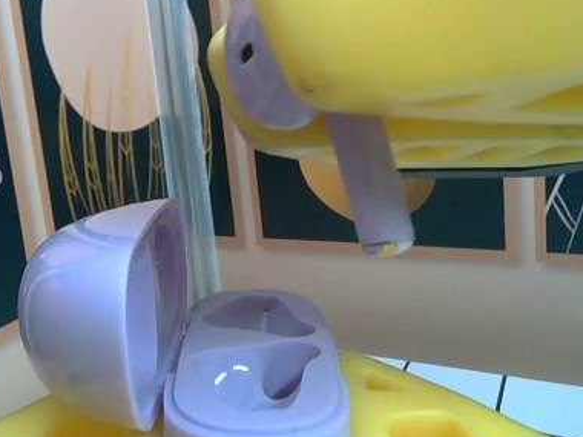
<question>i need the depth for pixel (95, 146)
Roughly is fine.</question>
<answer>The depth is 700 mm.</answer>
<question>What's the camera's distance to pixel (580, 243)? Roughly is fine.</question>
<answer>Maybe 670 mm.</answer>
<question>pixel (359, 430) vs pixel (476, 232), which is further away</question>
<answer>Pixel (476, 232) is the more distant one.</answer>
